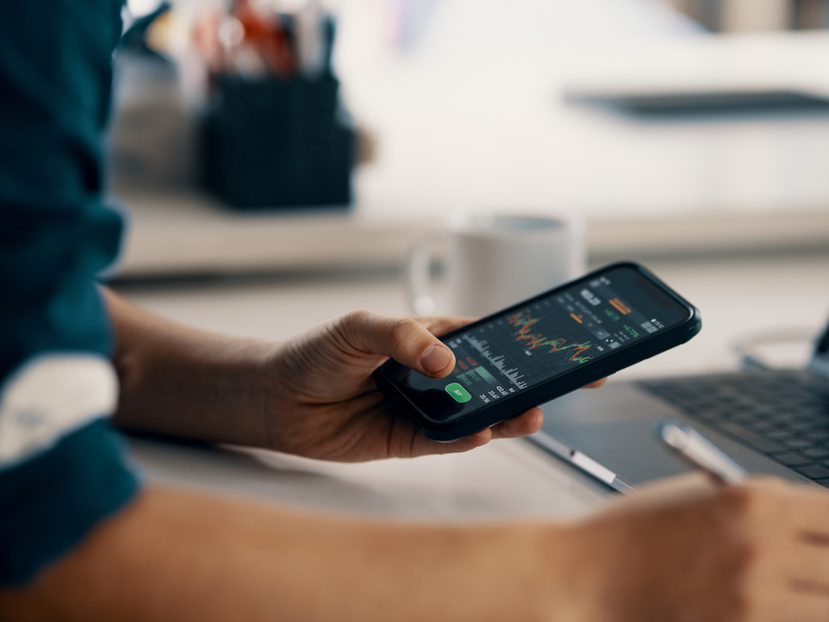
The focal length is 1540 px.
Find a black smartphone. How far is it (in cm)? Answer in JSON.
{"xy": [545, 351], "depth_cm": 78.5}
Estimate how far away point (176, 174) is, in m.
1.283
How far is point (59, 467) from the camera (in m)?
0.583
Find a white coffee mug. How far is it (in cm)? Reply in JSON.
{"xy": [496, 259], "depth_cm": 93.9}
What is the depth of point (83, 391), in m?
0.592
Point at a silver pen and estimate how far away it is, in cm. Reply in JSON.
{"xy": [699, 451], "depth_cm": 61.7}
